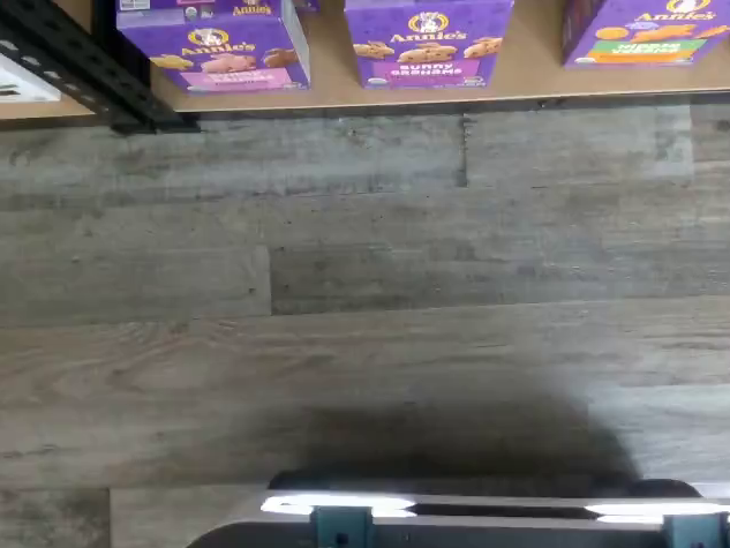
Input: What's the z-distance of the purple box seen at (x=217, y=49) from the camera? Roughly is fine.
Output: 0.64 m.
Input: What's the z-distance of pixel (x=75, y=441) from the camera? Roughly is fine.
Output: 0.84 m.
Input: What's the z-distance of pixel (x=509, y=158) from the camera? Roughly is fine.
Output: 0.83 m.
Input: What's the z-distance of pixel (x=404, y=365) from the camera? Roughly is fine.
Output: 0.82 m.
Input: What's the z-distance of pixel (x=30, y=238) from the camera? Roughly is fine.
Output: 0.87 m.
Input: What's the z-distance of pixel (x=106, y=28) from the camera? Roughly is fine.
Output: 0.73 m.
